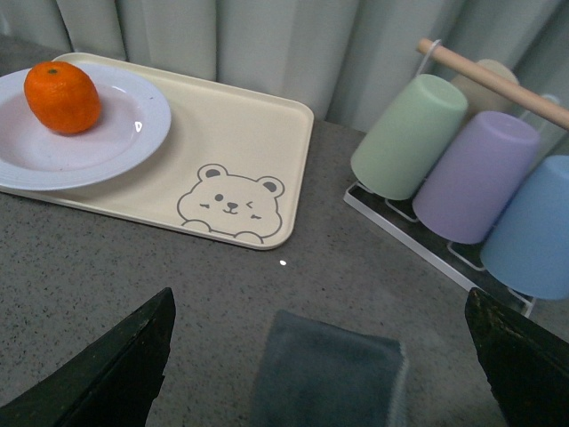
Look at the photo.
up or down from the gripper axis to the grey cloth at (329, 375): down
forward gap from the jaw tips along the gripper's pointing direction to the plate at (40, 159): 29.7 cm
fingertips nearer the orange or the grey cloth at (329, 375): the grey cloth
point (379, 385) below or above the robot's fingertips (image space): below
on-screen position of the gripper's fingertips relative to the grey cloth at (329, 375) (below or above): above
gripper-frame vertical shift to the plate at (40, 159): down by 7.1 cm
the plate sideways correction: left by 28.4 cm
